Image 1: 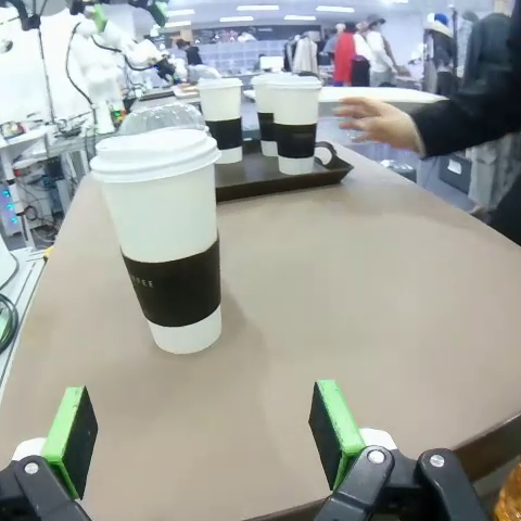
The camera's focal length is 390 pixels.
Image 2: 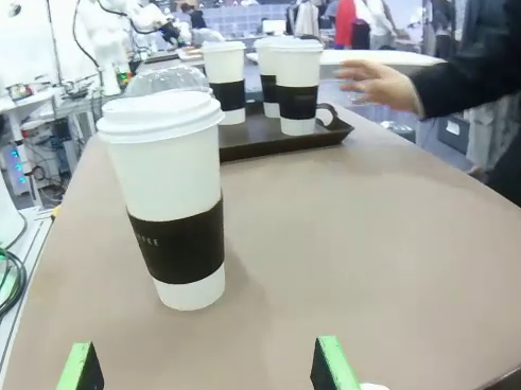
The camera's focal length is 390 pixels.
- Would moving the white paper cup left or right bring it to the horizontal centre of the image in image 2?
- Right
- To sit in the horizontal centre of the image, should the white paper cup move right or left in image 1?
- Right
